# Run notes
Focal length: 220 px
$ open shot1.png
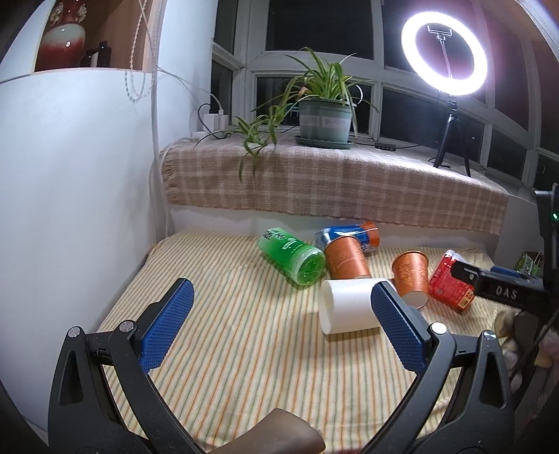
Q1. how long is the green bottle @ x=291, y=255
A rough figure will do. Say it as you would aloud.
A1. One hundred thirty-six millimetres

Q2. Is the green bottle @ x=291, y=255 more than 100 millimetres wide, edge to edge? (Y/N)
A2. N

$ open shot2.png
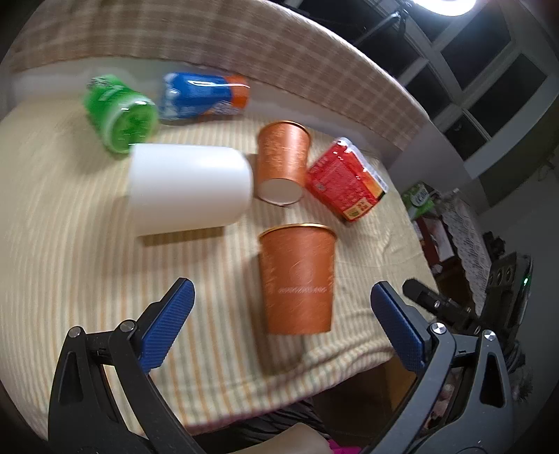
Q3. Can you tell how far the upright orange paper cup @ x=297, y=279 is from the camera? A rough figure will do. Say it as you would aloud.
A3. One hundred fifty-seven millimetres

